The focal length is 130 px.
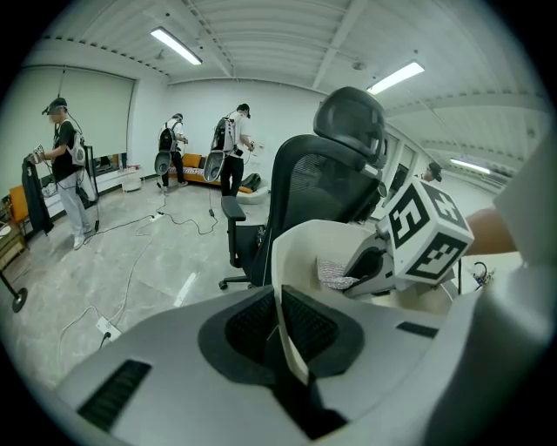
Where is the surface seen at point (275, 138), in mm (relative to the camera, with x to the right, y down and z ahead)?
(-58, -1960, 2794)

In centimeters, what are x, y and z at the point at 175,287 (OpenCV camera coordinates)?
(-81.7, 52.6, 82.4)

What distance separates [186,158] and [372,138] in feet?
12.186

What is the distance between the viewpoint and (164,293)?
2.465 feet

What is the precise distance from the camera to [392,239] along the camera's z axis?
118mm

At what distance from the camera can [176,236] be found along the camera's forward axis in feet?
4.196

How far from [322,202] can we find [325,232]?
22.6 cm

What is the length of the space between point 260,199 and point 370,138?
2.344 m

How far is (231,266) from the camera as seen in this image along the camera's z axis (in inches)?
46.38

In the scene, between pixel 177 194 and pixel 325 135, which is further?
pixel 177 194

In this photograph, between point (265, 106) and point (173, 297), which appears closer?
point (173, 297)

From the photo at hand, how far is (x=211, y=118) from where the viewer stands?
253.5cm

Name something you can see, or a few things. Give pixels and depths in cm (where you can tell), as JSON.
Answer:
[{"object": "silvery scrubber", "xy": [335, 273]}, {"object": "black office chair", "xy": [335, 173], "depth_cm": 33.8}]

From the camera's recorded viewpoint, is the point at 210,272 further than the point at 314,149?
Yes

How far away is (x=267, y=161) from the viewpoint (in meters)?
3.008

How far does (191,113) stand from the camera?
242.4 centimetres

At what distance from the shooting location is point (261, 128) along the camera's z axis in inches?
105.91

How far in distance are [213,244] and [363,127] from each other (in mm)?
1526
